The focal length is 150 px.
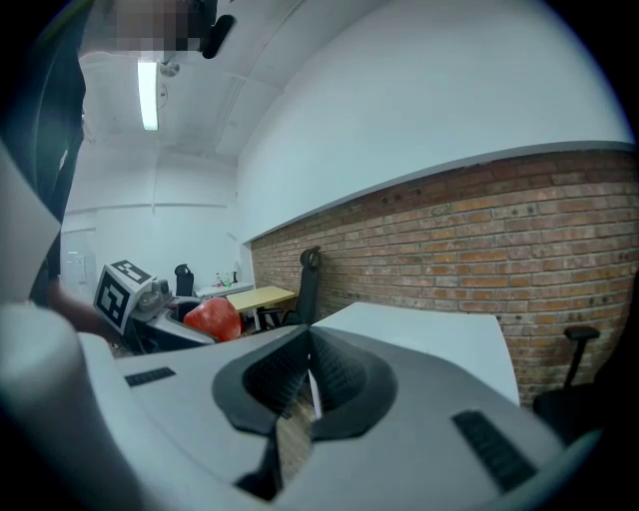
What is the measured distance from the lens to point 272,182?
1.390 meters

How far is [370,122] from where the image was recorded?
615 mm

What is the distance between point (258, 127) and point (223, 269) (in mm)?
2152

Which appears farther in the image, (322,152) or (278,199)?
(278,199)

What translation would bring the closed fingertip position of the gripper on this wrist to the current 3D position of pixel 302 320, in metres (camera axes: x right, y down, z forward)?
(-0.101, 0.405, 0.892)

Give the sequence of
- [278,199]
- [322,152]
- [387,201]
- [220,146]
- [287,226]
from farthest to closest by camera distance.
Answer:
1. [220,146]
2. [287,226]
3. [278,199]
4. [322,152]
5. [387,201]

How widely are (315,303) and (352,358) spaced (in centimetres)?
91.0

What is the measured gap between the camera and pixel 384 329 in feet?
1.911

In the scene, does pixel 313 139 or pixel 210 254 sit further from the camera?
pixel 210 254

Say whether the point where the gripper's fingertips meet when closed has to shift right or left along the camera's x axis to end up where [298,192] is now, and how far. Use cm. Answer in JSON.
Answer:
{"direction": "left", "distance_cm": 14.3}

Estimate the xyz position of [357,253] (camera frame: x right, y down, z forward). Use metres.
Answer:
(0.255, -0.012, 0.940)

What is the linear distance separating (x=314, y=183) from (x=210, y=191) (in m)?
2.092

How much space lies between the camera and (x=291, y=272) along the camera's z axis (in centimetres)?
151.4

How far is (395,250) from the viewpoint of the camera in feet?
2.501

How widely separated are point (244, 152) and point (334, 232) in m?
2.234

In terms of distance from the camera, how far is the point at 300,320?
1023mm

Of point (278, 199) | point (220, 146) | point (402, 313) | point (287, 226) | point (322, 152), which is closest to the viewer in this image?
point (402, 313)

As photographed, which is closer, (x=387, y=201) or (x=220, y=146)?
(x=387, y=201)

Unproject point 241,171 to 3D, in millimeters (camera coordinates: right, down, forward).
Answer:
(-1248, -1369, 2142)

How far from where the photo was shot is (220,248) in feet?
6.970

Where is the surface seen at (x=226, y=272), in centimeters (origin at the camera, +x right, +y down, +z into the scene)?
(-142.8, 28.4, 215.4)

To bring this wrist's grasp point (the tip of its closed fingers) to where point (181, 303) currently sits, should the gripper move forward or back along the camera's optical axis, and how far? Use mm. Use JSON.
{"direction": "forward", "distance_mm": 83}

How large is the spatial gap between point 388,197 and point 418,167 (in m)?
0.250

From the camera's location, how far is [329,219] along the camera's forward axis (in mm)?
1083

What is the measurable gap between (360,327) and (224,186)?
2.806 metres

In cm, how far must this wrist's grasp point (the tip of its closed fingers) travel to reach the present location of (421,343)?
56.5

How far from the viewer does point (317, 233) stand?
1.191 meters
